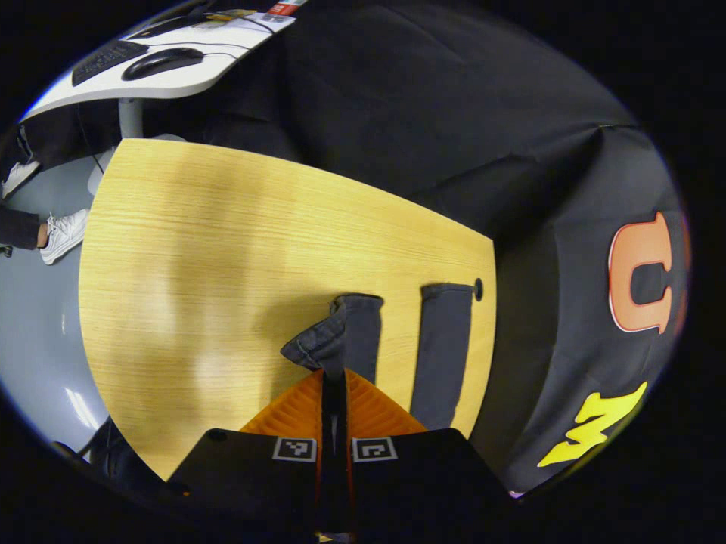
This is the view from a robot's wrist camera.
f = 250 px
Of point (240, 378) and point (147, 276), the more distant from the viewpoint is point (240, 378).
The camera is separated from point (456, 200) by 73.0cm.
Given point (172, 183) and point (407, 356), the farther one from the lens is point (407, 356).
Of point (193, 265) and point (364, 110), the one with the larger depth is point (364, 110).
